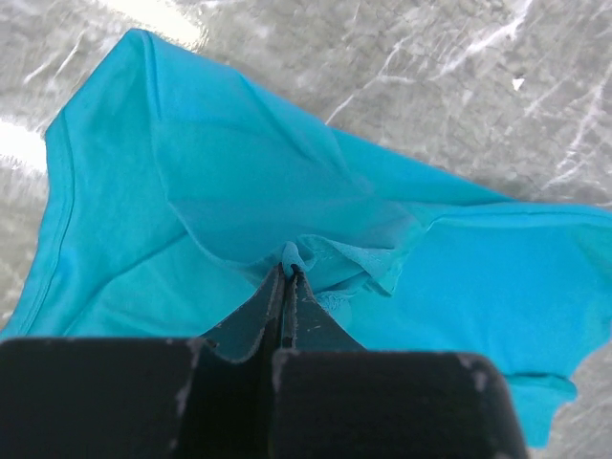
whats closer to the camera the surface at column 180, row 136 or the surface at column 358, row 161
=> The surface at column 180, row 136.
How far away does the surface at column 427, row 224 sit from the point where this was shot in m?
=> 0.293 m.
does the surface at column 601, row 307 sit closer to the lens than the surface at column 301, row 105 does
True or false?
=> False.
